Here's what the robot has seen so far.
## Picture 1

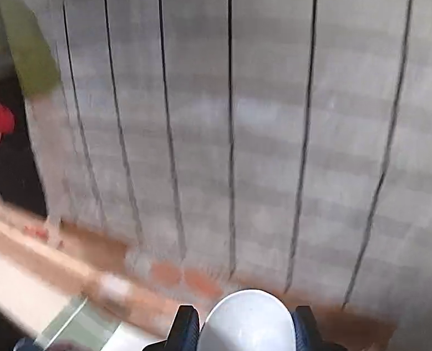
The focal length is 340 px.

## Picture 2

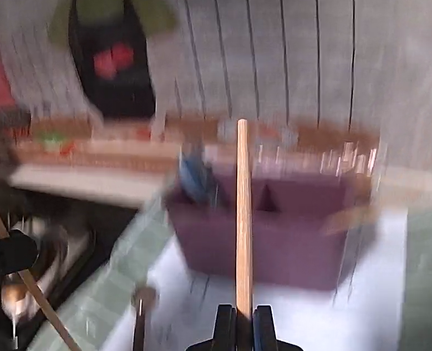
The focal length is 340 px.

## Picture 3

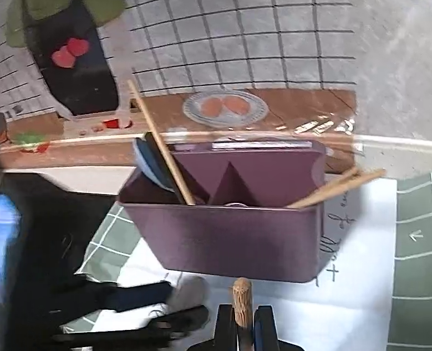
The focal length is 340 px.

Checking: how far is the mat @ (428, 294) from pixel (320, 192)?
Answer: 154 mm
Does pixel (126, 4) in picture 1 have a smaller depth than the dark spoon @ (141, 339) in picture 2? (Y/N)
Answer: Y
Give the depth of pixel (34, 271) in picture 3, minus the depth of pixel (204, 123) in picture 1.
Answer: -70 mm
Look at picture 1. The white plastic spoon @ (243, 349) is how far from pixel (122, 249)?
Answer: 204 mm
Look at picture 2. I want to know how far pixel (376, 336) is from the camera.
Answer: 283 mm
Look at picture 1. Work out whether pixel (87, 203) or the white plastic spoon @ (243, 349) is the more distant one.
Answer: pixel (87, 203)
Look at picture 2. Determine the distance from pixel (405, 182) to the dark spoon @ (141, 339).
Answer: 379 mm
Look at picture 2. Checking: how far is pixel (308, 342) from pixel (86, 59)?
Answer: 522 mm
